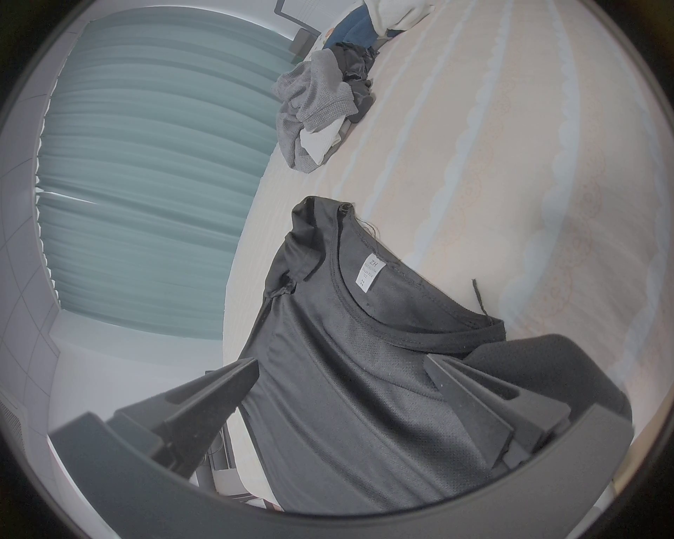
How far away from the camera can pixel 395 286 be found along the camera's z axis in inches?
5.46

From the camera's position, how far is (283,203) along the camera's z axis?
0.441 meters

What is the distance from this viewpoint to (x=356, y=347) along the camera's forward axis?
0.151m

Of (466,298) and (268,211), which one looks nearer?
(466,298)

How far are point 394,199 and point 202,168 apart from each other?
1580 mm

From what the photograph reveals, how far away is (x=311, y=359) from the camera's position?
0.207 meters

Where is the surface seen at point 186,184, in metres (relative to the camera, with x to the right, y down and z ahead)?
(-1.171, -0.669, 1.083)

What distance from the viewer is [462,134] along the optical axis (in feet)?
0.353

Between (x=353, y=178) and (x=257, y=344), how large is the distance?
0.381 metres

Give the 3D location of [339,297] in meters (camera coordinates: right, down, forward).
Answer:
(0.004, 0.028, 0.183)

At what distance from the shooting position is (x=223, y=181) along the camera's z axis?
121.2cm

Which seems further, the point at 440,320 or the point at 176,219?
the point at 176,219

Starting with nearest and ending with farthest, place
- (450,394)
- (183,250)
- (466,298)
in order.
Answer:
(450,394) → (466,298) → (183,250)

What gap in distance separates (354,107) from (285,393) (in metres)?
0.444

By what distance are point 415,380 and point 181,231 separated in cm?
187.4

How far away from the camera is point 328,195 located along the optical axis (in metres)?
0.259

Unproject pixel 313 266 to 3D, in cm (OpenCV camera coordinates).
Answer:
(-3.0, -0.4, 23.9)

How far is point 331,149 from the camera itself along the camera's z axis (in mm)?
271

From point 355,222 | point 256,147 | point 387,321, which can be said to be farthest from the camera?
point 256,147

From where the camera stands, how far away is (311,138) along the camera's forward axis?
267 mm

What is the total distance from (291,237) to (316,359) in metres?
0.151

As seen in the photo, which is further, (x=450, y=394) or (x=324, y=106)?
(x=324, y=106)

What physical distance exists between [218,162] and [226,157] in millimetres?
82
